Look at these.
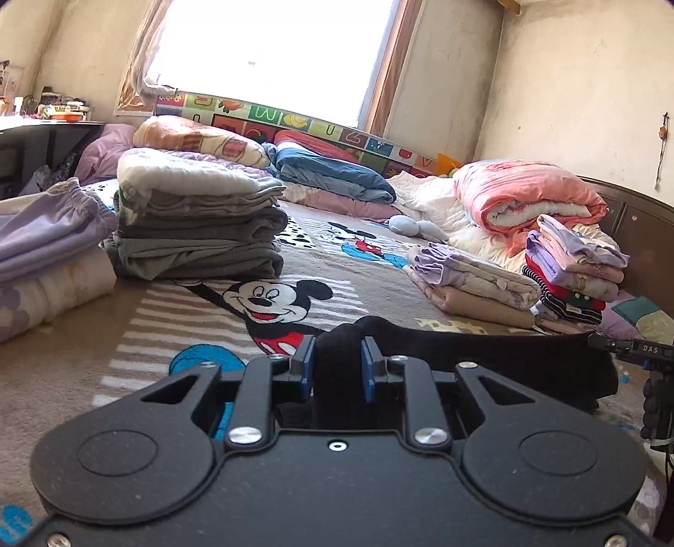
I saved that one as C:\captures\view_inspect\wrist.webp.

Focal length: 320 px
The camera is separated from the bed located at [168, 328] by 0.27 m.
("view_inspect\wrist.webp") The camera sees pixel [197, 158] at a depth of 1.07 m.
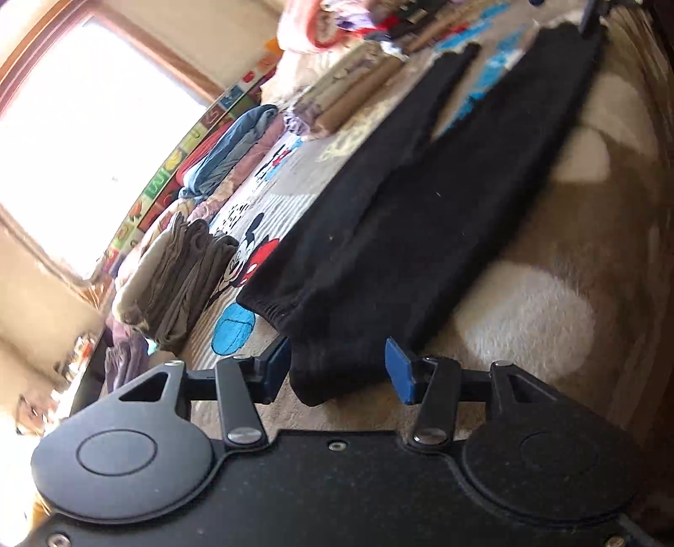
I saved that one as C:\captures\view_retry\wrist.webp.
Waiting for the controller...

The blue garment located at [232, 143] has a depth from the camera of 1.29 m.
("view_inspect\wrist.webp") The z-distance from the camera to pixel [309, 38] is 1.45 m.
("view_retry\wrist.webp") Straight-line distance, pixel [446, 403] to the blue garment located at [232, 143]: 1.46 m.
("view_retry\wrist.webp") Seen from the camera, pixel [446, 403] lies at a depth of 0.07 m.
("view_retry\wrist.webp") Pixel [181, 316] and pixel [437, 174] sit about 0.47 m from each other.
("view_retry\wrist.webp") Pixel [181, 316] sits 0.49 m from the camera.
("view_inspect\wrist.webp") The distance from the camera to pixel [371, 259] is 0.70 m.
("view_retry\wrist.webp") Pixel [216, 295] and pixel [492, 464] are 0.51 m apart.
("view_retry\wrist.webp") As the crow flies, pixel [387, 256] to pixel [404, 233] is 0.02 m.
